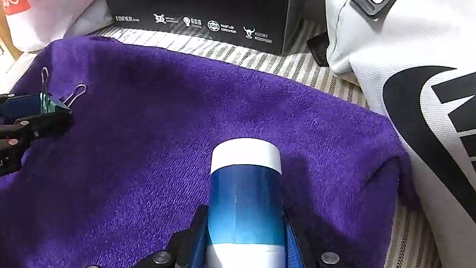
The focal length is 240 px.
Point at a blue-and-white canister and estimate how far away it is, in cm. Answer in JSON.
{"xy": [245, 226], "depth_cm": 8.8}
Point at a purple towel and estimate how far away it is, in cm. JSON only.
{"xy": [164, 130], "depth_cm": 15.2}
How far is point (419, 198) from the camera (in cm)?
11.1
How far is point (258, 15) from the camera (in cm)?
16.6
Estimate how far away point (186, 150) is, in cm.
14.5
